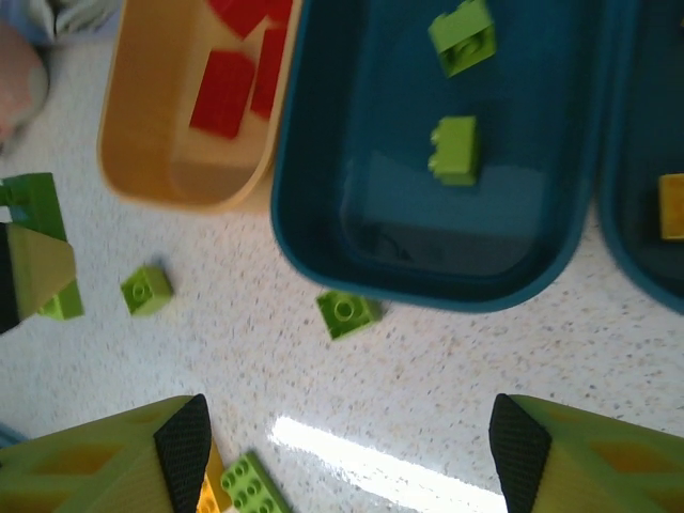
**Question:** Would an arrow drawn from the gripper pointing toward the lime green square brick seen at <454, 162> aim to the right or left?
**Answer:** Right

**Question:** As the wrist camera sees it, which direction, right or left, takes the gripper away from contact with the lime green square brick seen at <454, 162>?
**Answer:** Left

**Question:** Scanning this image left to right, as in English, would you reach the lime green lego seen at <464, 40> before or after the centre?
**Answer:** After

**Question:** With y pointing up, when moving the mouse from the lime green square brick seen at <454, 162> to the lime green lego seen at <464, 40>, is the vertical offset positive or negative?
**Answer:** Positive

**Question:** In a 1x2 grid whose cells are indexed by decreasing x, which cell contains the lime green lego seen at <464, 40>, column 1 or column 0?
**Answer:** Column 0

